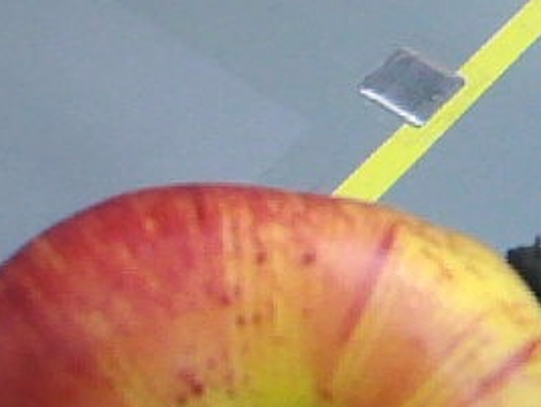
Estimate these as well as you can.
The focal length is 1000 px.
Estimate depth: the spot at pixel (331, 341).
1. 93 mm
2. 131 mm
1. 93 mm
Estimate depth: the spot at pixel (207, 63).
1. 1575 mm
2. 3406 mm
1. 1575 mm
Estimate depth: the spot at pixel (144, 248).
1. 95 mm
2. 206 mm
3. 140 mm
1. 95 mm
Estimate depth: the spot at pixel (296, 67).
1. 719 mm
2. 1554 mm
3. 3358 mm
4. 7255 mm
2. 1554 mm
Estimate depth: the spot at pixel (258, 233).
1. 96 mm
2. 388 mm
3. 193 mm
1. 96 mm
